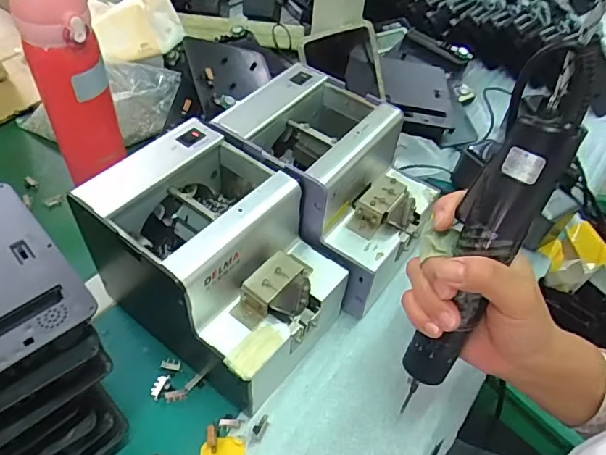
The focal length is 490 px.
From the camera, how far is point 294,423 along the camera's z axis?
0.399 meters

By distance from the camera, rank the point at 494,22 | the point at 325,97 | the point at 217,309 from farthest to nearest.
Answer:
the point at 494,22 > the point at 325,97 > the point at 217,309

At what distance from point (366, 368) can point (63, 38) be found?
0.387 meters

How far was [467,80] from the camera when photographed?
0.712m

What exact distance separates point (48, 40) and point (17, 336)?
0.908ft

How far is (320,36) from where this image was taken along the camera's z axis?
1.674 feet

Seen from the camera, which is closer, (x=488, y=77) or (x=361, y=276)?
(x=361, y=276)

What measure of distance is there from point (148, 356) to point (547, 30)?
27.00 inches

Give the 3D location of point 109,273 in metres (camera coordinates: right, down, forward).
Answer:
(-0.172, 0.041, 0.439)

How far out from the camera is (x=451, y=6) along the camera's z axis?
762 mm

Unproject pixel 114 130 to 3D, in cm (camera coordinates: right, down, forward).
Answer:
(-20.4, -10.5, 53.4)

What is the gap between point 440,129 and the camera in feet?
2.007

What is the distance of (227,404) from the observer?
1.335 feet

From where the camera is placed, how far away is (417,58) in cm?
70.0

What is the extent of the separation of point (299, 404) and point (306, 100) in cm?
26.8

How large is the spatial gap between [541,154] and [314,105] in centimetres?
23.3

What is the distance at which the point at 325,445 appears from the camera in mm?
392

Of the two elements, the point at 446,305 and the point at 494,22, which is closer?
the point at 446,305

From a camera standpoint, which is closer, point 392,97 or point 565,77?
point 565,77

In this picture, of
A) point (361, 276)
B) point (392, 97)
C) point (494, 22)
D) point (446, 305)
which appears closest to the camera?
point (446, 305)

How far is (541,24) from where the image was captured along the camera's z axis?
71.9cm

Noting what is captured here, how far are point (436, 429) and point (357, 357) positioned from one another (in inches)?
3.38

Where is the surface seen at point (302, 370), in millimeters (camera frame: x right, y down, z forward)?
(0, 125, 430)
